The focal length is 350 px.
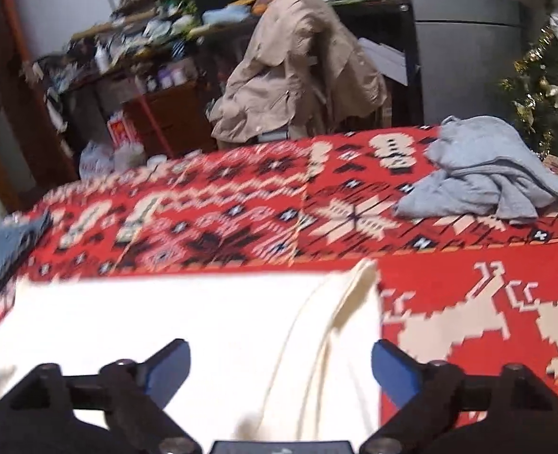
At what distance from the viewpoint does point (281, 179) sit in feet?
1.57

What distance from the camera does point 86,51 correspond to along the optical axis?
6.024 feet

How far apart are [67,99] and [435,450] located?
272.1 centimetres

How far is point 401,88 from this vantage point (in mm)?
1480

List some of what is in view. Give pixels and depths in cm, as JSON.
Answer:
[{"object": "crumpled grey garment", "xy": [485, 175], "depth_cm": 32.4}, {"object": "cream cloth", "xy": [200, 327], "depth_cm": 27.3}]

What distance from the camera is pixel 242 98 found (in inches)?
43.39

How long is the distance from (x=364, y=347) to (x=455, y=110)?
1.52 m

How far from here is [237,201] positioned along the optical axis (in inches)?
18.10

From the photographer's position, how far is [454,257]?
284 mm

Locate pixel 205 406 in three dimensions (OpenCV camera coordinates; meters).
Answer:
(-0.050, 0.119, 0.212)

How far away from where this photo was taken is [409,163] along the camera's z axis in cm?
44.3

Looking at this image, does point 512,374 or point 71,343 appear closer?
point 512,374

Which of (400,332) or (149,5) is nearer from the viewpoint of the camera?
(400,332)

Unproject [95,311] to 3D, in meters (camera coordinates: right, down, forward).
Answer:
(-0.188, 0.082, 0.319)

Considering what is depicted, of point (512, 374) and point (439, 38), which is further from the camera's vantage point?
point (439, 38)

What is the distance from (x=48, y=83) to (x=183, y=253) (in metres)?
2.19

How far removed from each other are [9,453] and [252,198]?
16.74 inches

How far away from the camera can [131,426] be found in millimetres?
59
